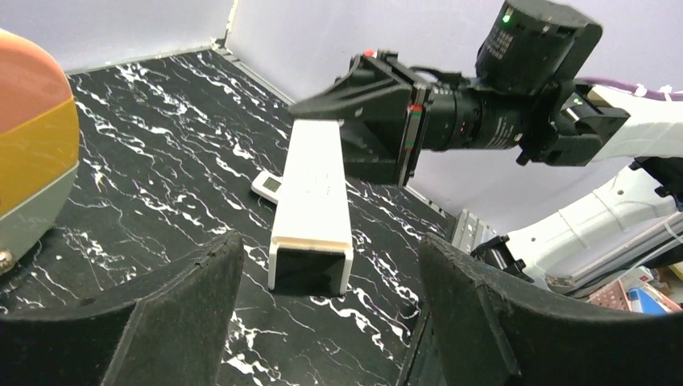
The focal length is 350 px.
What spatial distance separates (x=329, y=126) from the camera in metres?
0.211

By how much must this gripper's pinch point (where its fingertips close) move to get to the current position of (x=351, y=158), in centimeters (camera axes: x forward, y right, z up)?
(9.4, 1.4, 4.4)

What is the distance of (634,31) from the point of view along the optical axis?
564 millimetres

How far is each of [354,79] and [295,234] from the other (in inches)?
7.03

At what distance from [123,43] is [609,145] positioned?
776 mm

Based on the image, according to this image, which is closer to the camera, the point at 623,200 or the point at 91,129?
the point at 623,200

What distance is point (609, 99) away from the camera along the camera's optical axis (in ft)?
0.988

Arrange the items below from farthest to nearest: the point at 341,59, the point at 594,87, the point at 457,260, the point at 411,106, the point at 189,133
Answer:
the point at 341,59, the point at 189,133, the point at 594,87, the point at 411,106, the point at 457,260

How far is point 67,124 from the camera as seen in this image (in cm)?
32.1

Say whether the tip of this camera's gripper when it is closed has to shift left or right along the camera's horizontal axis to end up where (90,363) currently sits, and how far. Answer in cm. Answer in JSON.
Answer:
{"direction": "left", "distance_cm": 3.9}

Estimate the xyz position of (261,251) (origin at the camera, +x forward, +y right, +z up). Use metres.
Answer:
(0.508, -0.108, -0.080)

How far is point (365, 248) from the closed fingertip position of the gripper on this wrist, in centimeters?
46.7

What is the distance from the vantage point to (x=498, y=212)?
81.0cm

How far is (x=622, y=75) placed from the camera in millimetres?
600

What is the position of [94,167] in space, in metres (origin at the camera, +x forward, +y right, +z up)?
(0.478, -0.334, 0.040)

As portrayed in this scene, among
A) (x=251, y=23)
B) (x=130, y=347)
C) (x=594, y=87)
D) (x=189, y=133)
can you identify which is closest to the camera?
(x=130, y=347)

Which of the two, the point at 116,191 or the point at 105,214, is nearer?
the point at 105,214

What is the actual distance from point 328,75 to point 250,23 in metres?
0.239

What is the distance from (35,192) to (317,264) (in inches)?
13.18

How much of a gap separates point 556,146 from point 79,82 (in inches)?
27.23

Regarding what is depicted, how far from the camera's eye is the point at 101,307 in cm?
7.0

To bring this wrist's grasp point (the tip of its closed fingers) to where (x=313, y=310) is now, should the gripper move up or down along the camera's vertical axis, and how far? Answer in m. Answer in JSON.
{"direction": "down", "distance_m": 0.139}

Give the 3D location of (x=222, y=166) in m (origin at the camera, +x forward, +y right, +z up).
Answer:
(0.590, -0.191, 0.050)

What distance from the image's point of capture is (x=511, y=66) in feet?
0.814

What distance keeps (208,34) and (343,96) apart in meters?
0.756

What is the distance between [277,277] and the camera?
0.399 feet

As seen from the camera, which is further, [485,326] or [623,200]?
[623,200]
